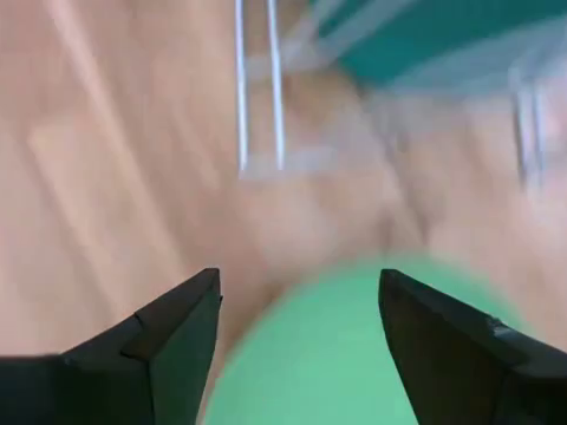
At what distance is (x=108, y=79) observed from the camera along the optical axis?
253mm

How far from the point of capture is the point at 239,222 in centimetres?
26.0

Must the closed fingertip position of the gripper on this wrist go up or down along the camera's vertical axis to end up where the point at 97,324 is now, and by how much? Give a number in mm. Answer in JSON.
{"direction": "down", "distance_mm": 49}

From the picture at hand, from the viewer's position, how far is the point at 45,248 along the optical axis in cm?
22.5

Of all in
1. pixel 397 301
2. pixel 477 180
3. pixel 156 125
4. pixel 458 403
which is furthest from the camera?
pixel 477 180

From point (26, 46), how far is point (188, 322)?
26.4 centimetres

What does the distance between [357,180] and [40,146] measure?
21.8 cm

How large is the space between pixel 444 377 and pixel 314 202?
0.679 feet

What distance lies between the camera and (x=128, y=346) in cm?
5.9

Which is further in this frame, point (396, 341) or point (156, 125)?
point (156, 125)

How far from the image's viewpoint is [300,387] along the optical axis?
0.828ft

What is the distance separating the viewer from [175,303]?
7.6 centimetres

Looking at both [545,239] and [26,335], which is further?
[545,239]

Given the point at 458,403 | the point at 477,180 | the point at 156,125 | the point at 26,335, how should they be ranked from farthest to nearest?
the point at 477,180 > the point at 156,125 > the point at 26,335 > the point at 458,403

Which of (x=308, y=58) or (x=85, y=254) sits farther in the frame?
(x=308, y=58)

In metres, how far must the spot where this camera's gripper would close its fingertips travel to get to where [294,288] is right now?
0.157

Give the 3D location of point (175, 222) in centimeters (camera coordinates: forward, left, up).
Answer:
(24.9, 7.2, -0.7)

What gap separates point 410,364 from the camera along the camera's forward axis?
3.44 inches

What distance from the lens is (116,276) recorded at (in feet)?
0.766

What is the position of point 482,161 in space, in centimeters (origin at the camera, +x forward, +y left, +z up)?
(32.3, -16.4, 4.2)

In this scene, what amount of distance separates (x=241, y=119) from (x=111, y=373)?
245mm

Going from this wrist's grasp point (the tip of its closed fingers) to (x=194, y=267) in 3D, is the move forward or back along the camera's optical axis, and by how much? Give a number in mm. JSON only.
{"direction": "forward", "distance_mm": 138}

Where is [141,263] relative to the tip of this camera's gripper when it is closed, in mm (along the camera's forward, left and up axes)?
(129, 96, -14)

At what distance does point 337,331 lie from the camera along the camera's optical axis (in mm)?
266

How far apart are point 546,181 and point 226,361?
0.306 meters

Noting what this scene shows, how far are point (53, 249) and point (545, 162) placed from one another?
1.285 feet

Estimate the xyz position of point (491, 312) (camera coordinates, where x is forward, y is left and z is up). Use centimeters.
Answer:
(30.2, -16.1, -7.7)
